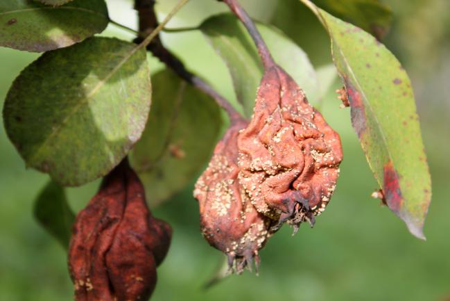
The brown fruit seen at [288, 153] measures 3.0 centimetres across.
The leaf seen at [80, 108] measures 4.1 centimetres across.
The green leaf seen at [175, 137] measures 2.9 centimetres across.
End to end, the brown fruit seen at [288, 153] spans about 4.8 centimetres.
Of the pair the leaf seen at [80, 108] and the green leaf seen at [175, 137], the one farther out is the green leaf.
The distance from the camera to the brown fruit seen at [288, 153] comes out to 30.0 centimetres.
